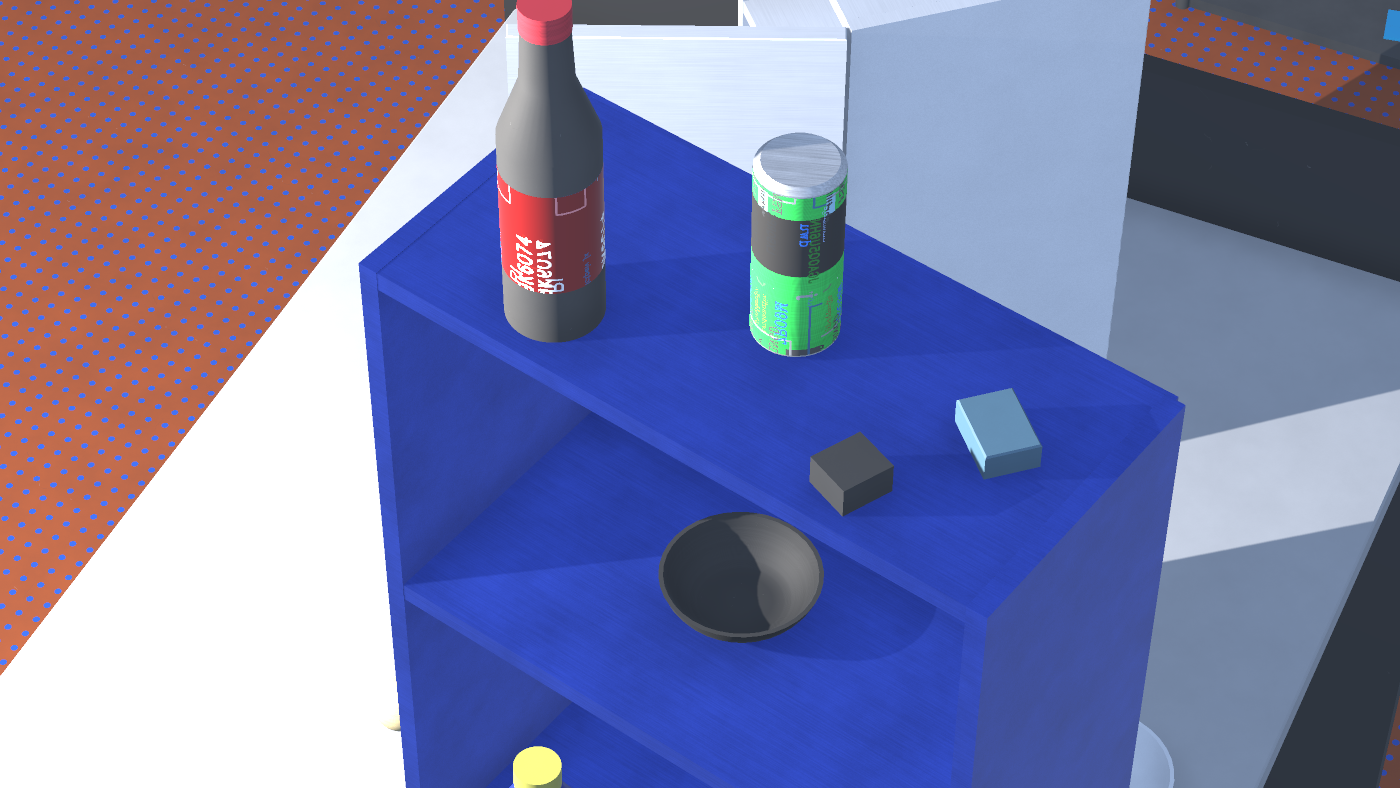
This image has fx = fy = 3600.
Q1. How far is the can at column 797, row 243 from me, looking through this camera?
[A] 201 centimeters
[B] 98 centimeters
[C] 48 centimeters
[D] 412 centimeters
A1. [A]

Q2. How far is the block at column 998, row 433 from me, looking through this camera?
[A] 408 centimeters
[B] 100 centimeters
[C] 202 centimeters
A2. [C]

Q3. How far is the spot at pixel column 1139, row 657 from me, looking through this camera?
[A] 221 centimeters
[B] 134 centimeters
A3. [A]

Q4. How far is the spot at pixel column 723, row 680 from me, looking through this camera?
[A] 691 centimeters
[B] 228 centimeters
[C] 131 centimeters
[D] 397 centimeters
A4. [B]

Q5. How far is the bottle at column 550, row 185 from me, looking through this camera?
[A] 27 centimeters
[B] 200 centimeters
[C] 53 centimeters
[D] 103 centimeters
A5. [B]

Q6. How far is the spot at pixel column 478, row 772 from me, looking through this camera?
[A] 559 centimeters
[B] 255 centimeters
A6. [B]

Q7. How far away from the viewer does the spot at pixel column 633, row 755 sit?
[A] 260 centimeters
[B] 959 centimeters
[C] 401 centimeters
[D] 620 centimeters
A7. [A]

